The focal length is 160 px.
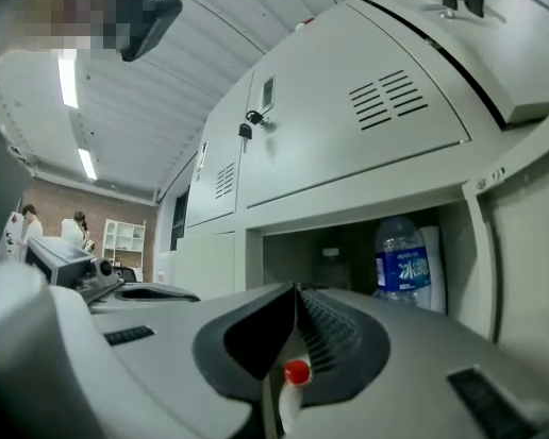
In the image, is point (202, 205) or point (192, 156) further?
point (192, 156)

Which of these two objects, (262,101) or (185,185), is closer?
(262,101)

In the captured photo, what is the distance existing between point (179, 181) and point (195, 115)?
1.56 metres

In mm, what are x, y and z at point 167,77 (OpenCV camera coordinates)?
(-1113, -1352, 1100)

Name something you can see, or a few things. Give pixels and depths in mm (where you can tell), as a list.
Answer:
- water bottle [411,264]
- locker [359,214]: 134 mm

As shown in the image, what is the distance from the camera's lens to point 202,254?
1.010 ft

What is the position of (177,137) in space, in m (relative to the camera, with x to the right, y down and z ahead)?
(-1.454, -1.152, 2.024)

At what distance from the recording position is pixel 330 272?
35.0cm

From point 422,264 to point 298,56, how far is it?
0.38 m

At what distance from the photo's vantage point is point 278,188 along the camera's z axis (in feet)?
0.64

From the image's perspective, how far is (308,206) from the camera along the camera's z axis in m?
0.16

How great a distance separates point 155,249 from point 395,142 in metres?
4.52

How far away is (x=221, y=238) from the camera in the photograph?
0.27 metres

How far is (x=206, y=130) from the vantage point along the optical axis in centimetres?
49.8

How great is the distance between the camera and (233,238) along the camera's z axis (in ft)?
0.82

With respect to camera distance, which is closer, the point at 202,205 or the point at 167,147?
the point at 202,205

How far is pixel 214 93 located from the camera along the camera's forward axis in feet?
4.57

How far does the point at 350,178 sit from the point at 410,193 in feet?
0.17
